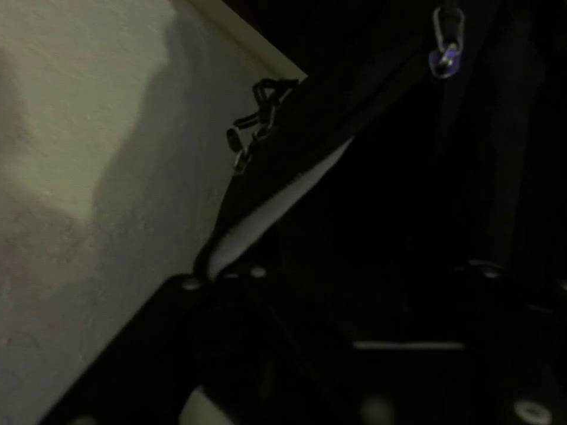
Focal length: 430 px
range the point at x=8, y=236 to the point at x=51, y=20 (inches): 5.9
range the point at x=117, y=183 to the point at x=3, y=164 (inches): 2.0
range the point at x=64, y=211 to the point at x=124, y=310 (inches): 3.7
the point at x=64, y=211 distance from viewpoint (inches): 7.0
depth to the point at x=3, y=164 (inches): 6.6
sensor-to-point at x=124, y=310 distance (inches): 4.1
